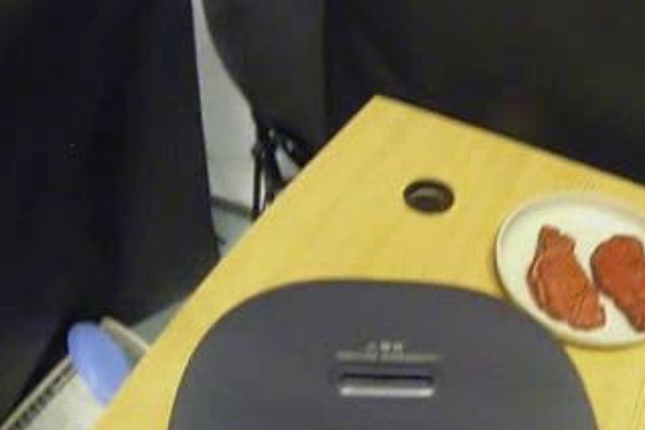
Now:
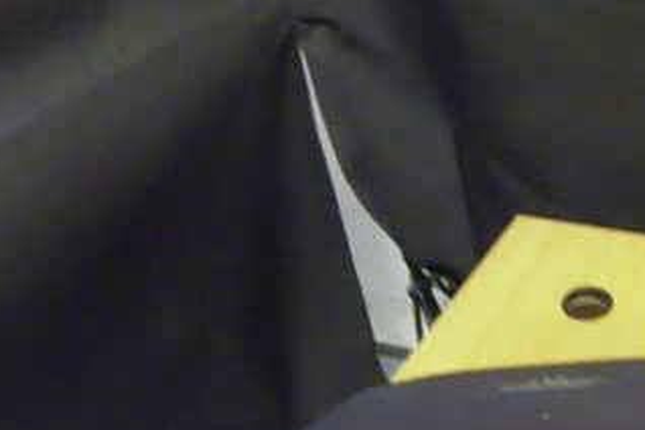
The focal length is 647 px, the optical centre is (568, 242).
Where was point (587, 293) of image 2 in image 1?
[429, 185]
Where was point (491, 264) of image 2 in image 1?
[342, 142]
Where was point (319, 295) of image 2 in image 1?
[162, 147]
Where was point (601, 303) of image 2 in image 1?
[442, 197]
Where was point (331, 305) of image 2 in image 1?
[172, 158]
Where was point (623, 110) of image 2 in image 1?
[498, 17]
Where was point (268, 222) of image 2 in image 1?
[124, 77]
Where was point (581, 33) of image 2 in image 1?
out of view
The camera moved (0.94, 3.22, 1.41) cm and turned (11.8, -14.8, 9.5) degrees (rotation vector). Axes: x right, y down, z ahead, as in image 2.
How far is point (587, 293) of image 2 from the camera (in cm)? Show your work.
In image 1: (429, 185)
Lens distortion: too large to triangulate
Depth by eye ≈ 77.5 cm
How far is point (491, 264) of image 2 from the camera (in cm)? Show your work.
In image 1: (342, 142)
Lens distortion: too large to triangulate
Depth by eye ≈ 83.3 cm
